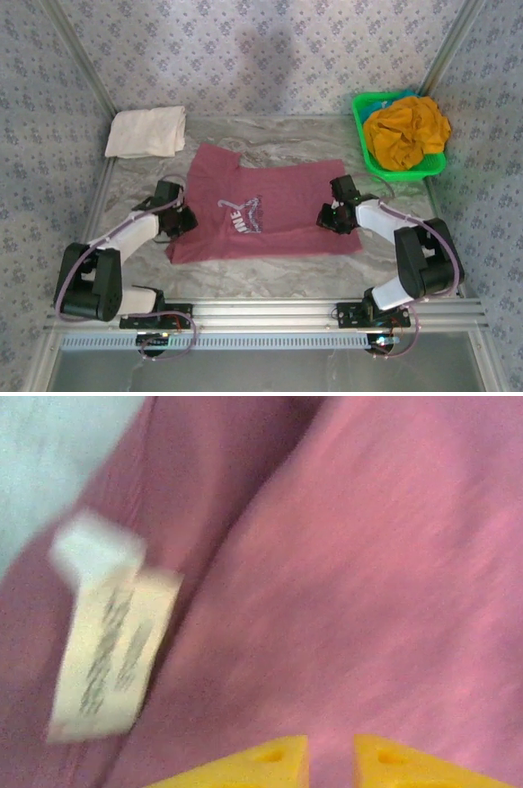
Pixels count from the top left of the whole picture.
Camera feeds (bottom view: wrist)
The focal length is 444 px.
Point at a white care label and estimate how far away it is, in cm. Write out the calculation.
Pixel: (109, 648)
Endpoints: (113, 732), (117, 526)
Apparent span = sqrt((117 - 113)**2 + (732 - 526)**2) = 206 px
Physical span ~ 4.4 cm
Distance from the camera = focal length * physical span / apparent span = 444 * 4.4 / 206 = 9.5 cm
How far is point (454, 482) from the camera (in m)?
0.112
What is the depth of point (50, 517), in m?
0.089
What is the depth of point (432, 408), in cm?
11.1
